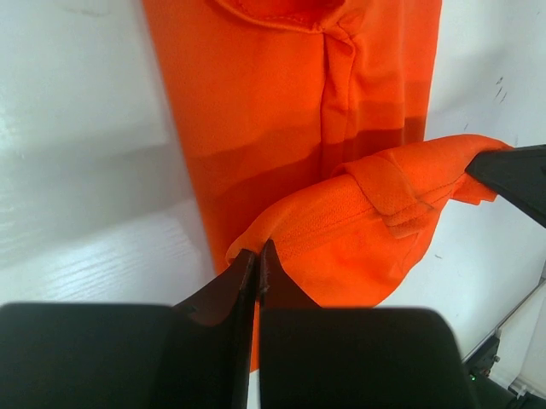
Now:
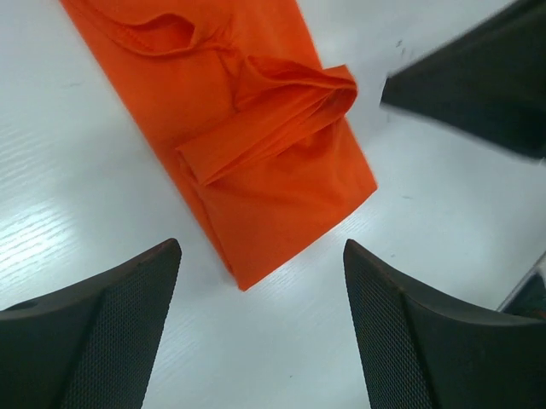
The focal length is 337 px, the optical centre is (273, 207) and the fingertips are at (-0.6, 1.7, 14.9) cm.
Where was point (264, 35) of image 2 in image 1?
[395, 39]
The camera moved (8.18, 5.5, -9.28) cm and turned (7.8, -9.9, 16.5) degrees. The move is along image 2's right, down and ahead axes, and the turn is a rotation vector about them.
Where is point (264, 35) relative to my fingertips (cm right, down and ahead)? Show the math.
Same point in image 1: (395, 39)
Lens distortion: small
Without the rotation = (395, 39) rotated by (-7.8, 9.9, -16.5) degrees = (406, 48)
Shift in x = 406 - 264 = 142 px
Pixels from centre = 406 - 273 = 133 px
Depth = (focal length · move right - pixels from centre · move ahead) / shift = (337 · 8.18 - 133 · (-9.28)) / 142 = (2756.66 - (-1234.24)) / 142 = 3990.9 / 142 = 28.1 cm
Right of the camera ≈ -0.8 cm
Down from the camera ≈ -14.6 cm
From the fingertips = (right, down, depth) - fingertips = (-0.8, -14.6, 28.1) - (-0.6, 1.7, 14.9) = (-0.2, -16.3, 13.2) cm
Would closing now pinch that exact spot? no
